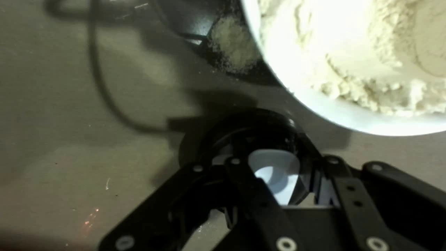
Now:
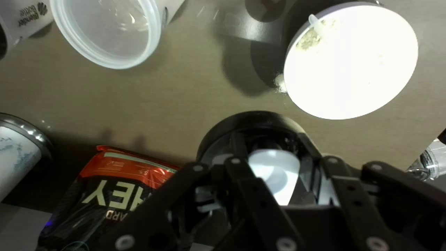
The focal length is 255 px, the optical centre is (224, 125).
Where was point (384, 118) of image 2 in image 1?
[433, 146]
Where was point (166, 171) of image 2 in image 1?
out of view
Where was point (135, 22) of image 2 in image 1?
out of view
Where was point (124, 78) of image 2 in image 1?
out of view
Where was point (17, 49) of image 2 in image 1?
out of view
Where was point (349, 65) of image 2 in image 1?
out of view
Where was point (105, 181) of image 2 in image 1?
out of view
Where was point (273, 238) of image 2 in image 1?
on the gripper
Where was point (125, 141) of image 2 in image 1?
out of view
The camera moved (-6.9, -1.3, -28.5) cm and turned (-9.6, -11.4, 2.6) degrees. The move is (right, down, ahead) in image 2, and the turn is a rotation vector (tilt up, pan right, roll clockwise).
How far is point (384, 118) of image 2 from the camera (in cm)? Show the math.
Same point in image 1: (433, 146)
Lens distortion: small
Corrected for the turn = (433, 146) rotated by (9.6, 11.4, -2.6) degrees = (537, 90)
Shift in x = 537 − 384 = 153 px
Pixels from centre = 537 − 224 = 313 px
Depth = (focal length × move right − pixels from centre × move ahead) ÷ shift = (255 × (-6.9) − 313 × (-28.5)) ÷ 153 = (-1759.5 − (-8920.5)) ÷ 153 = 7161 ÷ 153 = 46.8 cm
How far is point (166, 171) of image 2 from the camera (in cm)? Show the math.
Same point in image 1: out of view, so can't triangulate
Depth by eye ≈ 58.8 cm
